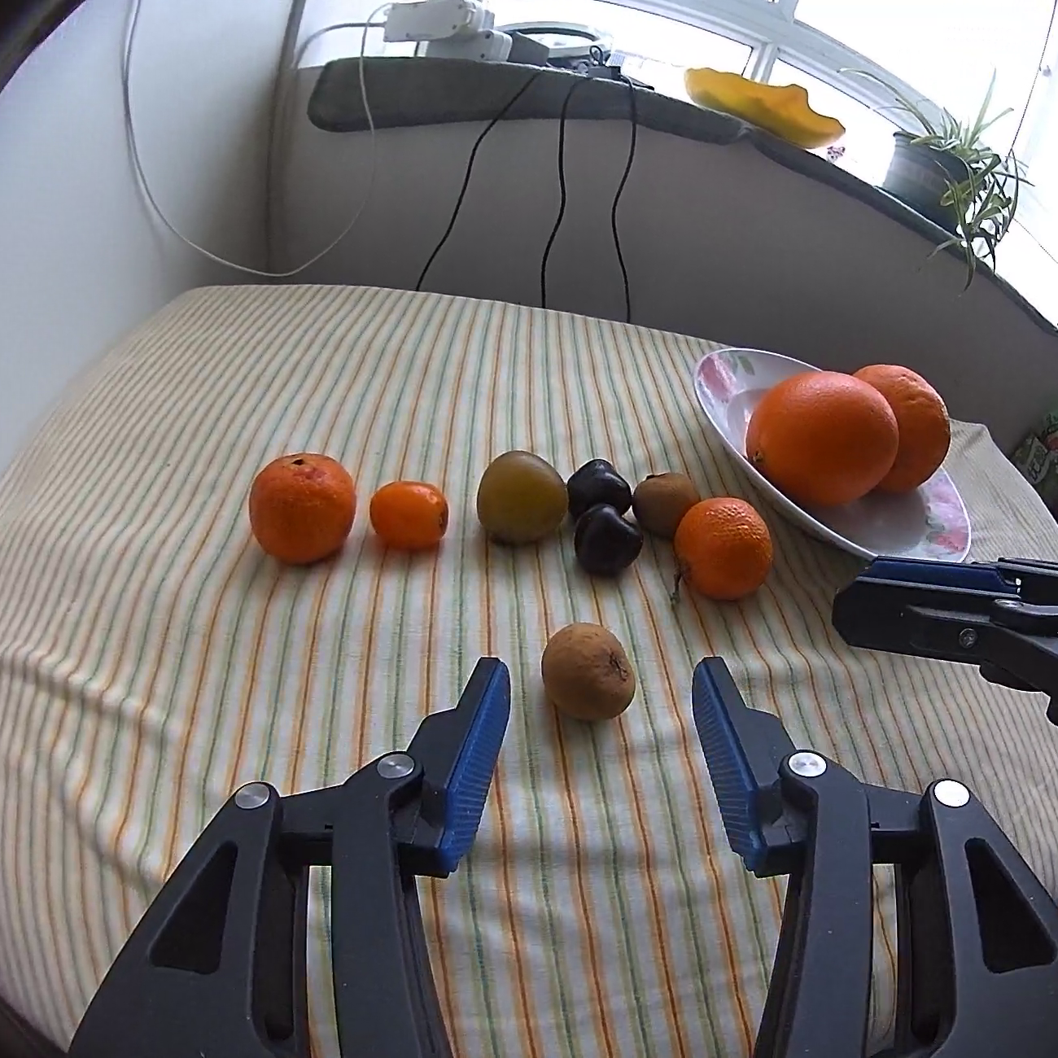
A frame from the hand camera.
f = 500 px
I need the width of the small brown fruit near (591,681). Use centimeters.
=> 2.4 centimeters
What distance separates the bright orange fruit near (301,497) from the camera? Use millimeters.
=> 137 millimeters
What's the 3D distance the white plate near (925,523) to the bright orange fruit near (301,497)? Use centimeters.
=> 29.7 centimeters
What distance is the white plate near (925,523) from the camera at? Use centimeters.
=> 24.1 centimeters
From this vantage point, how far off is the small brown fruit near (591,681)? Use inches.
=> 5.1 inches
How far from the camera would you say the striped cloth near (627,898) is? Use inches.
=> 4.2 inches
